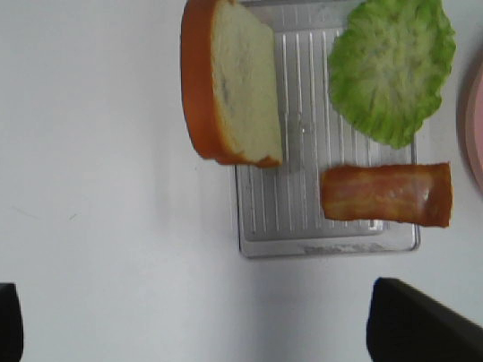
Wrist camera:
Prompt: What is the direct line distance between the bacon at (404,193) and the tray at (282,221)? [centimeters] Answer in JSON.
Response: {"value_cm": 10}

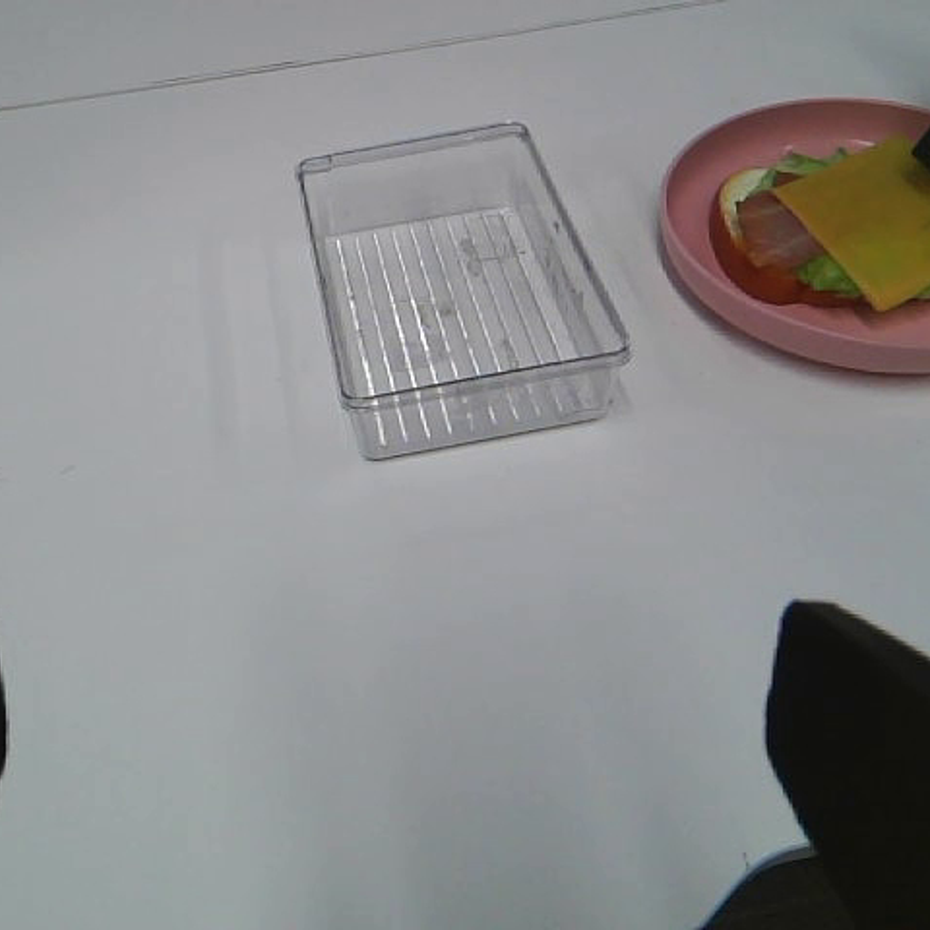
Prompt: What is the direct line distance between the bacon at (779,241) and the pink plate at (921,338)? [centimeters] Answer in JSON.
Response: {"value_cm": 8}

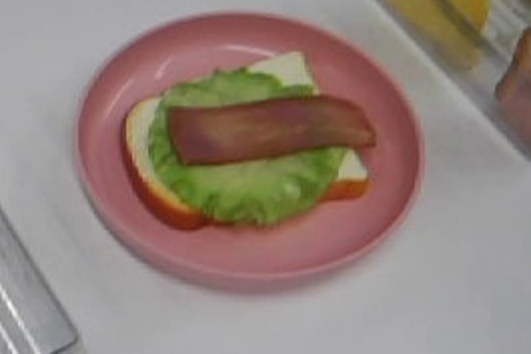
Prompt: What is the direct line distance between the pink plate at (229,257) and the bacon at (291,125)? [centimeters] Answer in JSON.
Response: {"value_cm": 9}

